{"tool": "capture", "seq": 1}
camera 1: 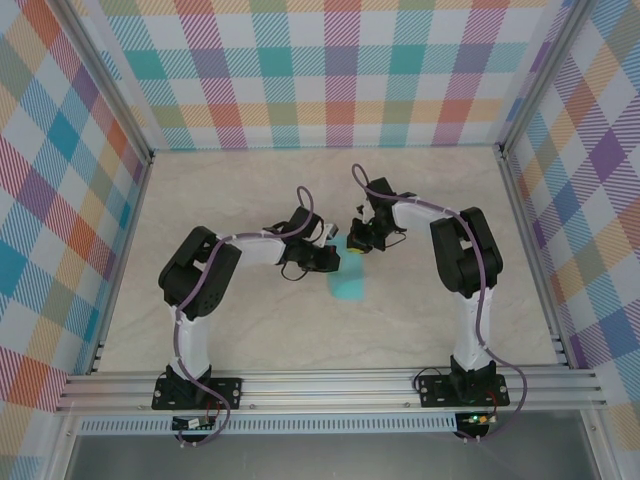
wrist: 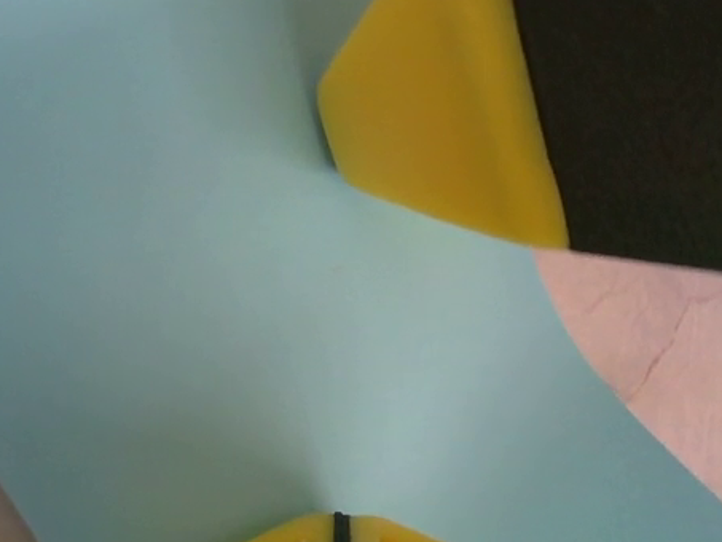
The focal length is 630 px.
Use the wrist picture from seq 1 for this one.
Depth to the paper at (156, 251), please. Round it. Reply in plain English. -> The depth is 8 centimetres.
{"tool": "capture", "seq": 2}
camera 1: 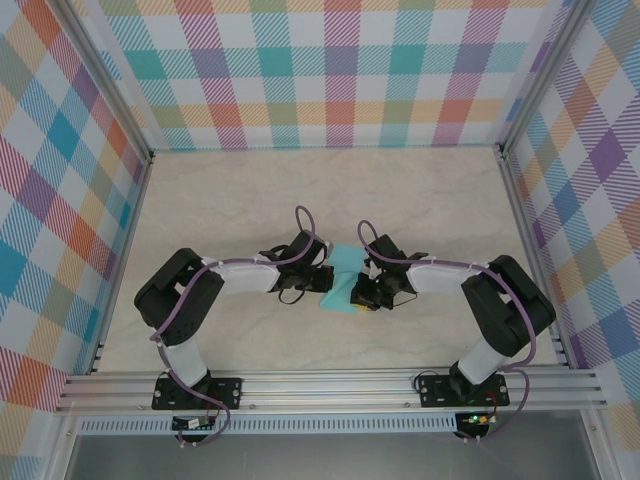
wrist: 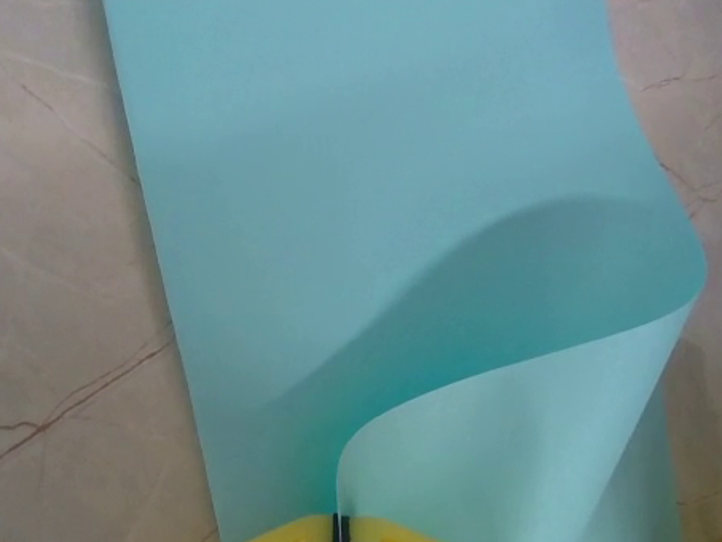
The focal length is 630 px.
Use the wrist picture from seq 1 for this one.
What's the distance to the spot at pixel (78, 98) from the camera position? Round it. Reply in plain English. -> It's 7 centimetres away.
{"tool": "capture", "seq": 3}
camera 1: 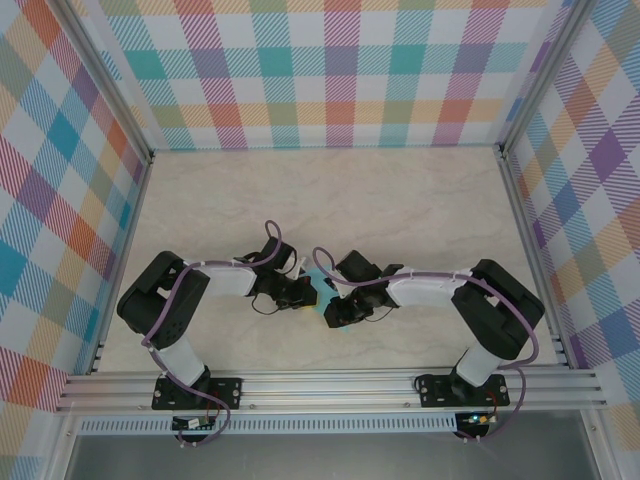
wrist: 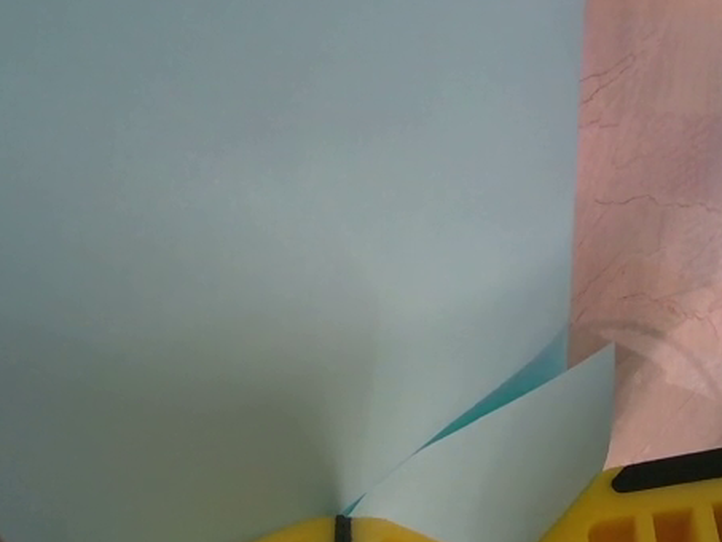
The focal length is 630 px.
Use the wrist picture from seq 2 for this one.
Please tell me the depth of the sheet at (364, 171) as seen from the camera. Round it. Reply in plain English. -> It's roughly 10 centimetres from the lens.
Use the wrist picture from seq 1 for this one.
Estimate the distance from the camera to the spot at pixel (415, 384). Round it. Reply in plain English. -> About 10 centimetres.
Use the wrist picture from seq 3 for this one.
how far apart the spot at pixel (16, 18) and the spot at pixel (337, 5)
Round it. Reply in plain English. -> My estimate is 3 centimetres.
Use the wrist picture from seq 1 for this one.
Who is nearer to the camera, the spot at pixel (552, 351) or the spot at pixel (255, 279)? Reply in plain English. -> I'd say the spot at pixel (255, 279).
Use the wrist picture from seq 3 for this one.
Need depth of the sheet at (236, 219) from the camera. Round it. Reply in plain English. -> It's about 7 centimetres away.
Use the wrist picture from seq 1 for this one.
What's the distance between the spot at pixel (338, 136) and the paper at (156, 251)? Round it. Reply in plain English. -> roughly 3 centimetres
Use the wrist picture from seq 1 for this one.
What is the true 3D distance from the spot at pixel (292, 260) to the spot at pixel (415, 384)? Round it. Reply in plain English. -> Approximately 3 centimetres.
